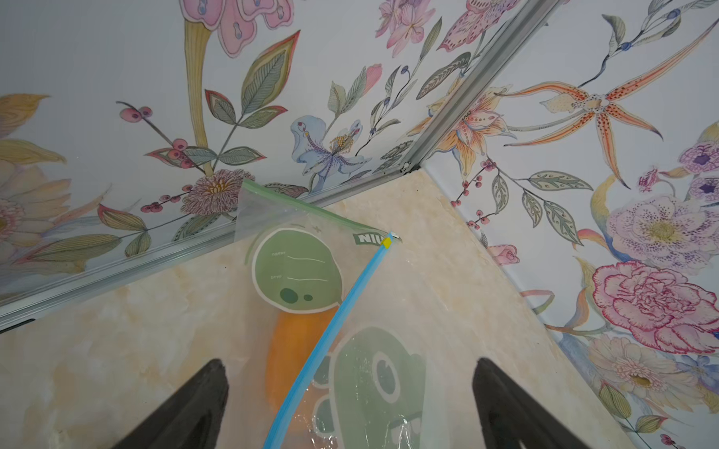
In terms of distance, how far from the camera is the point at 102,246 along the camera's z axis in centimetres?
27.6

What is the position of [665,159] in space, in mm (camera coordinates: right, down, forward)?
(415, -84, 377)

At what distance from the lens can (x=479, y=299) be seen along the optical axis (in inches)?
19.15

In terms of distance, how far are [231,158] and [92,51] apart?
0.472 ft

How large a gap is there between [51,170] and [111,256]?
0.137 m

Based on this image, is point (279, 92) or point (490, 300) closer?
point (279, 92)

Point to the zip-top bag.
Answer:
[303, 267]

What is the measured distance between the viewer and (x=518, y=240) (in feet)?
1.794

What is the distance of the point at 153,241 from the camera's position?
31.9 cm

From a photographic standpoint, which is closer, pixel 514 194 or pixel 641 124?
pixel 641 124

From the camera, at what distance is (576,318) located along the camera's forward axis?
1.698ft

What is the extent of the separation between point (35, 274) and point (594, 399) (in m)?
0.810

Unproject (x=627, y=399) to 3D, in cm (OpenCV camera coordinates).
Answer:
(48.2, 29.6, 50.2)

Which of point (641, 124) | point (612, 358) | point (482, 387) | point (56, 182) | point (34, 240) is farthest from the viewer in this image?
point (612, 358)

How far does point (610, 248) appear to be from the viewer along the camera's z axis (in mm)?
450

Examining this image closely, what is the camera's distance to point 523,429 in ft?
0.234

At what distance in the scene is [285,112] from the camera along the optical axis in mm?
290

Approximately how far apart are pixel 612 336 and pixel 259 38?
2.216ft
